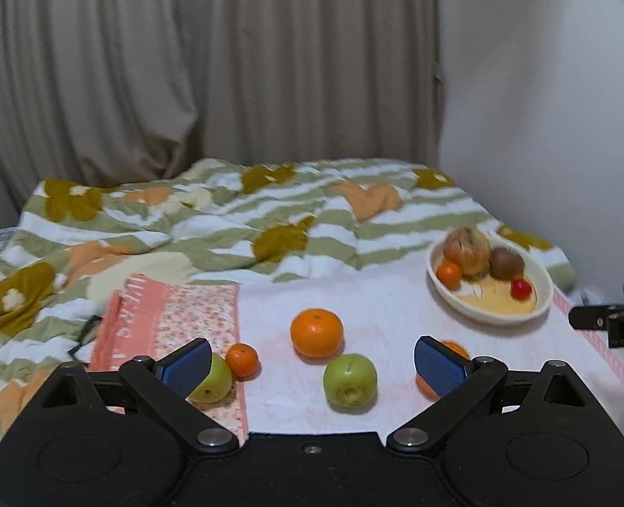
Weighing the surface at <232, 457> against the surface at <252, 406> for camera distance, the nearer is the surface at <232, 457>.
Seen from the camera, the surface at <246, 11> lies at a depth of 110 centimeters.
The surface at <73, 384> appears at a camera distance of 8 centimeters.
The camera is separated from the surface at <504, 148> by 105 centimeters.
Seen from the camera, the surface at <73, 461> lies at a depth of 4 centimeters.
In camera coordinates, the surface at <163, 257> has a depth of 79 centimeters.
